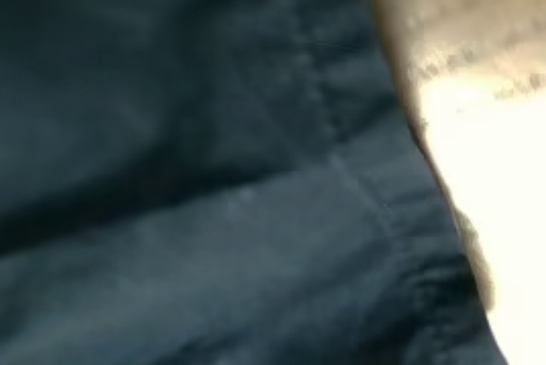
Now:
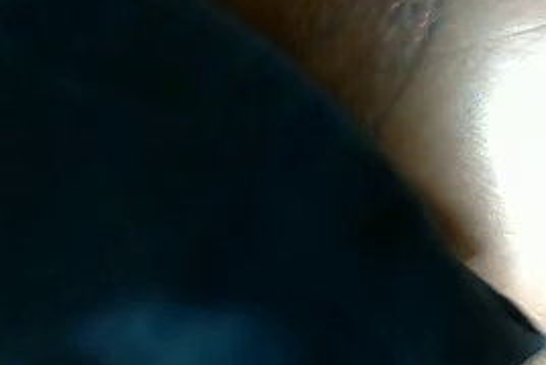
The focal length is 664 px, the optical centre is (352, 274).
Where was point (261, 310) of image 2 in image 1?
[353, 326]
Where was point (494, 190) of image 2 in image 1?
[505, 300]
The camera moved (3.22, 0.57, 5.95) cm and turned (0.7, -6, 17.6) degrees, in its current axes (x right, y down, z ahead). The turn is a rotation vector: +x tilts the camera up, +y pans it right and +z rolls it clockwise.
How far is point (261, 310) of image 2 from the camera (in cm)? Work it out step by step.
Same point in image 1: (353, 326)
Lens distortion: small
With the camera's turn undone = (353, 326) rotated by (-0.7, 6, -17.6) degrees = (439, 321)
Disparity in x = 439 - 261 = 178 px
Pixels from centre = 439 - 352 = 87 px
Depth = (focal length * move right - pixels from centre * move ahead) / disparity = (664 * 3.22 - 87 * 5.95) / 178 = (2138.08 - 517.65) / 178 = 1620.43 / 178 = 9.1 cm
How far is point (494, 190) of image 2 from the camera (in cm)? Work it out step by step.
Same point in image 1: (505, 300)
Lens distortion: small
With the camera's turn undone = (505, 300) rotated by (-0.7, 6, -17.6) degrees = (581, 249)
Disparity in x = 581 - 494 = 87 px
Pixels from centre = 581 - 352 = 229 px
Depth = (focal length * move right - pixels from centre * move ahead) / disparity = (664 * 3.22 - 229 * 5.95) / 87 = (2138.08 - 1362.55) / 87 = 775.53 / 87 = 8.9 cm
